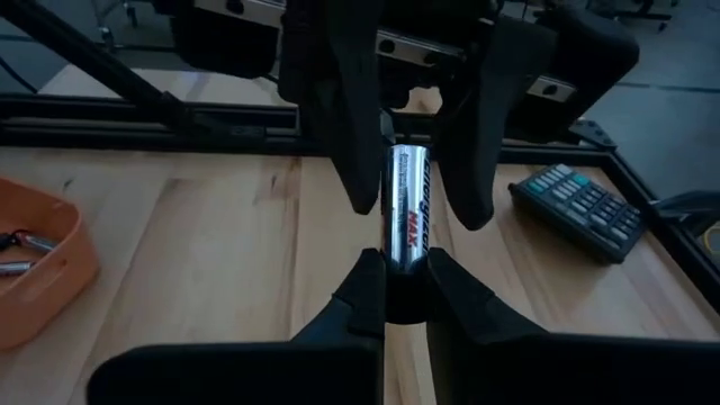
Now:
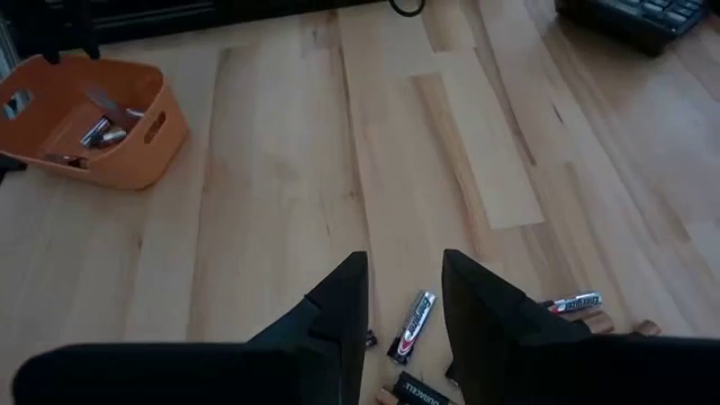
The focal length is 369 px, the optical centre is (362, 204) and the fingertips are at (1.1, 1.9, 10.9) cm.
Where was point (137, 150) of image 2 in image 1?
[10, 307]
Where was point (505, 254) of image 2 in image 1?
out of view
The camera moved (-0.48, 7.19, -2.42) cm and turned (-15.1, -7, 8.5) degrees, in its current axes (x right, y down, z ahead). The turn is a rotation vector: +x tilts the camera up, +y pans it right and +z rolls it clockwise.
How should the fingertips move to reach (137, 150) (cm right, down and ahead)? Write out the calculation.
Match in image 1: (10, 307)
Lens distortion: small
Corrected for the turn = (10, 307) rotated by (15.1, 7, -8.5) degrees = (111, 243)
Shift in y = 243 - 150 = 93 px
Pixels from centre = 243 - 204 = 39 px
Depth = (focal length · move down - pixels from centre · move ahead) / shift = (369 · 7.19 - 39 · (-2.42)) / 93 = (2653.11 - (-94.38)) / 93 = 2747.49 / 93 = 29.5 cm
Right of the camera ≈ -18.2 cm
Down from the camera ≈ -4.4 cm
From the fingertips = (right, down, depth) - fingertips = (-18.2, -4.4, 29.5) - (1.1, 1.9, 10.9) = (-19.3, -6.3, 18.6) cm
Between the fingers? no
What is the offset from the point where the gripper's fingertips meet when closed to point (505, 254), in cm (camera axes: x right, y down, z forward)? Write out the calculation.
Match in image 1: out of view, so can't triangulate
Depth ≈ 26.8 cm
Right of the camera = (x - centre x) · depth / focal length = (505 - 362) · 26.8 / 369 = 10.4 cm
Down from the camera = (y - centre y) · depth / focal length = (254 - 204) · 26.8 / 369 = 3.6 cm
From the fingertips = (right, down, depth) - fingertips = (10.4, 3.6, 26.8) - (1.1, 1.9, 10.9) = (9.3, 1.7, 15.9) cm
Between the fingers? no
